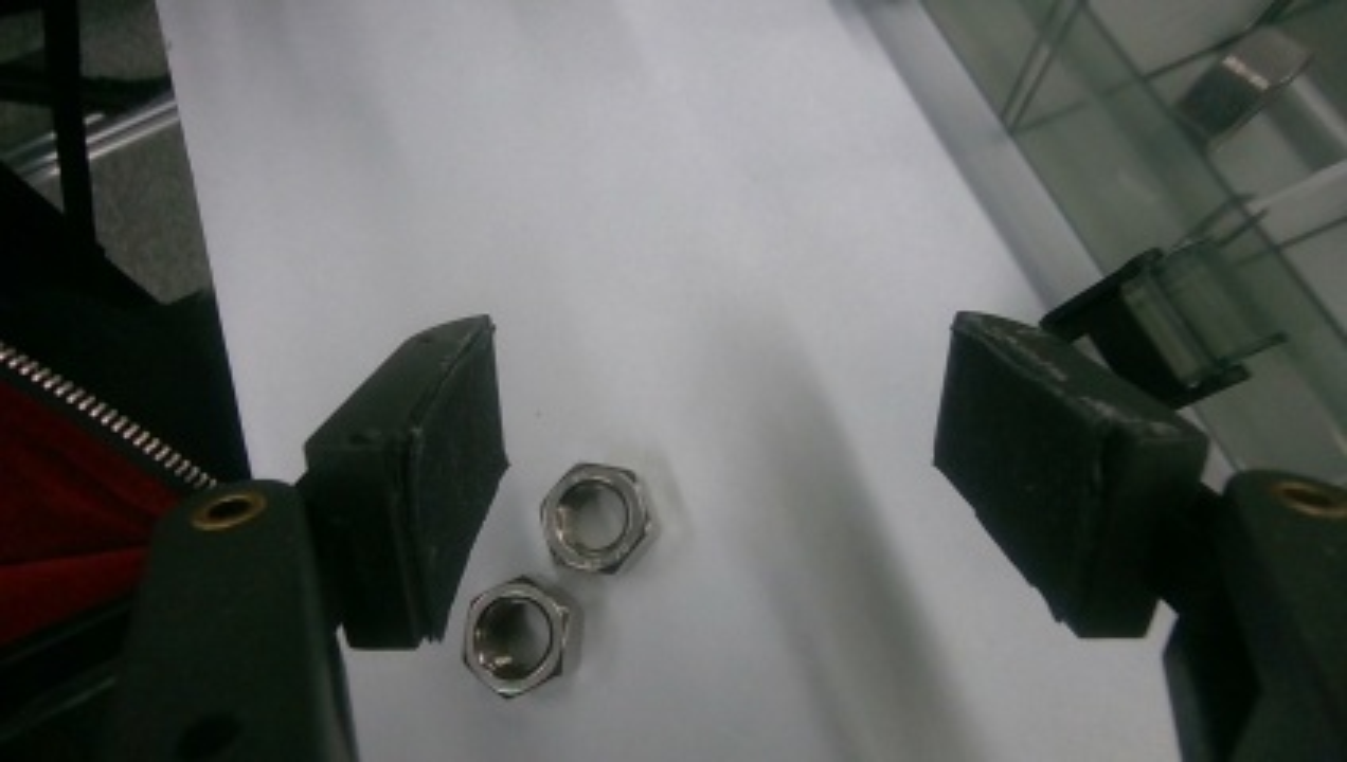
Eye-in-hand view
width of the silver nut at (586, 554): 2.2cm
the silver nut at (586, 554) camera depth: 13.4cm
